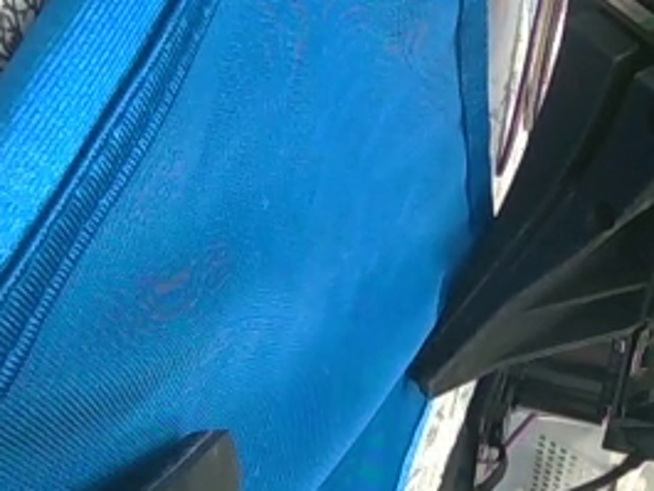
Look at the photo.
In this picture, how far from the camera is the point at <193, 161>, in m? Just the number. 0.134
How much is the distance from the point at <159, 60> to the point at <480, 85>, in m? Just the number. 0.152
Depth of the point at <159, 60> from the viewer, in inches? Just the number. 4.5
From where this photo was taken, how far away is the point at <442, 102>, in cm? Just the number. 23.8
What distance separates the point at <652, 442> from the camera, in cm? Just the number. 53.4
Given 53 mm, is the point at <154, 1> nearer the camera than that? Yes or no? no
